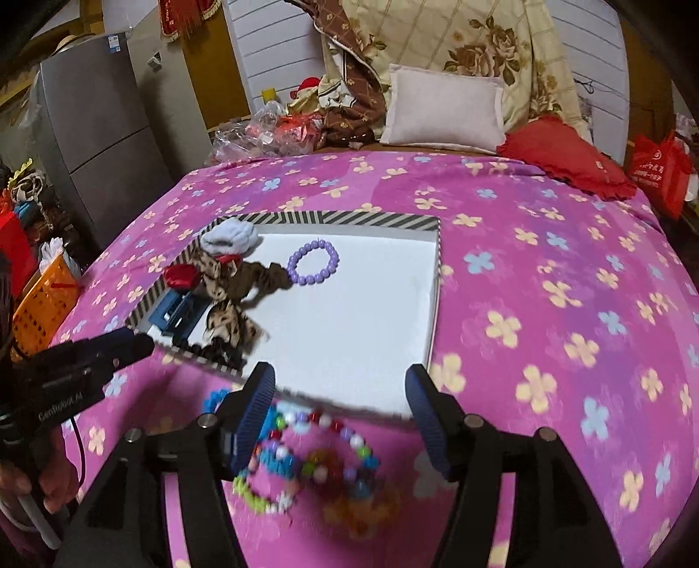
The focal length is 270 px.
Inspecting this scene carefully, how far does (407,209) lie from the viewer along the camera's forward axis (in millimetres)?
373

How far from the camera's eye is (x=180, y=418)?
199 mm

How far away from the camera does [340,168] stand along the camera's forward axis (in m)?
0.546

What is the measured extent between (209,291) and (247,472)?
0.667 feet

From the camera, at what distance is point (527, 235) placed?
0.952 feet

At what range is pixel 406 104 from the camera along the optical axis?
2.297 feet

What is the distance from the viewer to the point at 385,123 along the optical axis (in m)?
0.749

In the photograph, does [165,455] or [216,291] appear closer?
[165,455]

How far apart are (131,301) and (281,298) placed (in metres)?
0.288

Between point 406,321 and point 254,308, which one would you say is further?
point 254,308

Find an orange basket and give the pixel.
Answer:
[42, 301]

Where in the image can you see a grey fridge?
(101, 135)

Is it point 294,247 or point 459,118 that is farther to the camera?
point 459,118

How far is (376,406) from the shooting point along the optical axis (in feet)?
0.609

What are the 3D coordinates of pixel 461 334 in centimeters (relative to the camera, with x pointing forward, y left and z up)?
(21.4, -10.8, -3.0)

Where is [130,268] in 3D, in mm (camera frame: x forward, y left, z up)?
(420, 417, 61)

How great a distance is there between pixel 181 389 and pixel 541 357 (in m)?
0.336

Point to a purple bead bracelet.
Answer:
[313, 263]

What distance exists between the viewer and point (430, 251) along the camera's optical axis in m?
0.289

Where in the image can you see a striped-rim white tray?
(430, 306)
